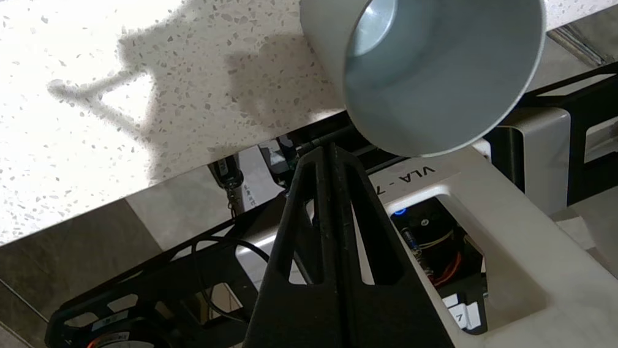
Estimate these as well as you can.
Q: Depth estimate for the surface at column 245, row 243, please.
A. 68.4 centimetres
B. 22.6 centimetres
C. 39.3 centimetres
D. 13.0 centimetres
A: C
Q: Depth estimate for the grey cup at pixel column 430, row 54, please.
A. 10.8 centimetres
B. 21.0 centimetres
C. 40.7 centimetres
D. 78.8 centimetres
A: B
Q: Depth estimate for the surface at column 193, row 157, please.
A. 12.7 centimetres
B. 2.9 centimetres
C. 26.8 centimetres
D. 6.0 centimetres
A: C
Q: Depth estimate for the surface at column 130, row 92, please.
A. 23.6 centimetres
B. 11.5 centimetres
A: A
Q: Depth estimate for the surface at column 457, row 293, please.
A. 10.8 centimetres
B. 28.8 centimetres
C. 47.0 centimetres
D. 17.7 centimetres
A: C
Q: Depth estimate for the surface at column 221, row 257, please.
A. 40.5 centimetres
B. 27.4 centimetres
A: A
